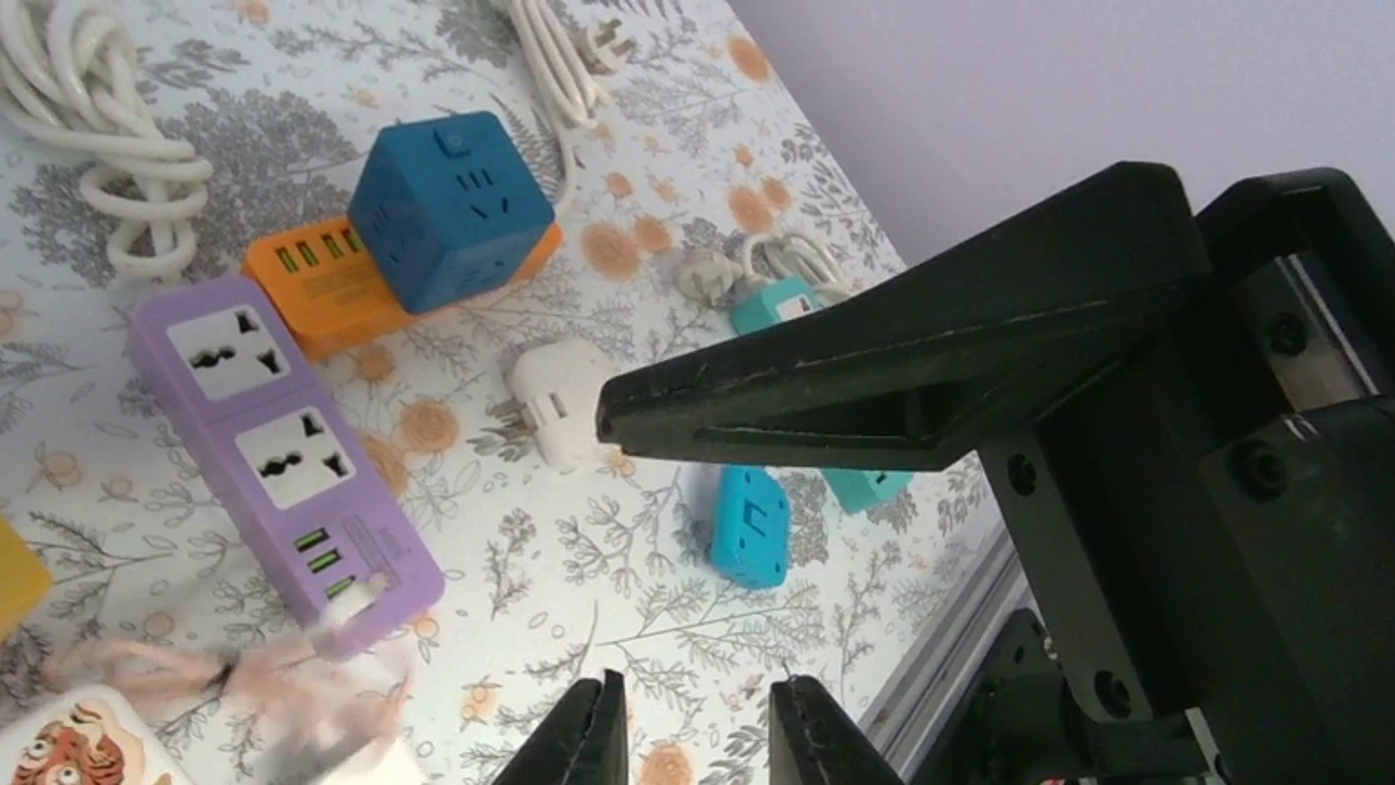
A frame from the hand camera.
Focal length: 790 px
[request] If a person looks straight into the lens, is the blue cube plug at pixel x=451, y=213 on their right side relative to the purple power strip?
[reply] No
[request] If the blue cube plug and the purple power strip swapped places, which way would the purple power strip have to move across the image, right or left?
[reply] Right
